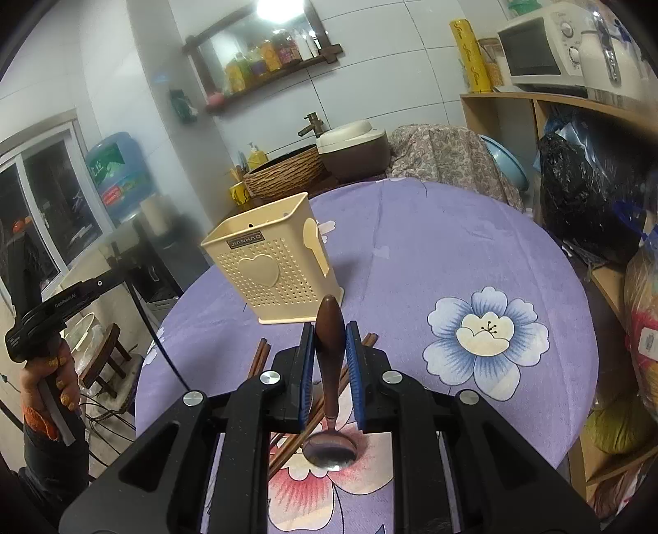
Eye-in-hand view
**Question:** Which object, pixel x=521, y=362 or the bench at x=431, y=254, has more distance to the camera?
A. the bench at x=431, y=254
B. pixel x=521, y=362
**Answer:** A

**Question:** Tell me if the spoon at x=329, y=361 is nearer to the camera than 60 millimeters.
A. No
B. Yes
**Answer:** A

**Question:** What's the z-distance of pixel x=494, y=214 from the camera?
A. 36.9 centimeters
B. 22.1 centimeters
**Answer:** A

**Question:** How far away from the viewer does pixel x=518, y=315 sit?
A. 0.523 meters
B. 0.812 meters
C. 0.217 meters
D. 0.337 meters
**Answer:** C

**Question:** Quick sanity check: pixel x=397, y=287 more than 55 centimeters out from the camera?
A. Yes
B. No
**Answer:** B

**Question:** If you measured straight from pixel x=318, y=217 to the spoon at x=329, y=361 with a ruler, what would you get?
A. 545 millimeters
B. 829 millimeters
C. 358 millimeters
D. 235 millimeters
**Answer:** A

